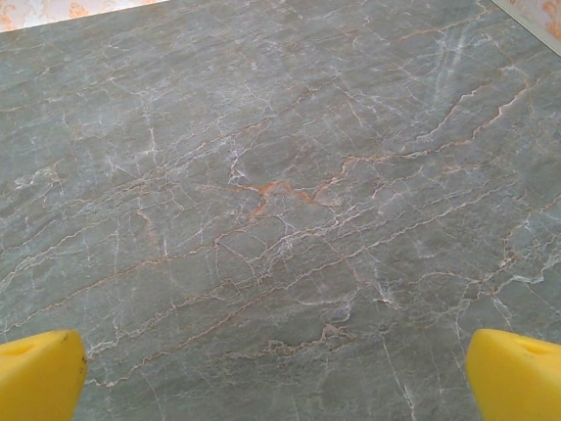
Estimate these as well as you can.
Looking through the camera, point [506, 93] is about 0.236 metres away.
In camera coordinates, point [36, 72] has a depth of 0.303 metres.
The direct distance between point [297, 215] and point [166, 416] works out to 0.104 metres.
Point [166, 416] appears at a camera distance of 0.143 metres.
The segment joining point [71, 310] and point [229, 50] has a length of 0.218 metres.
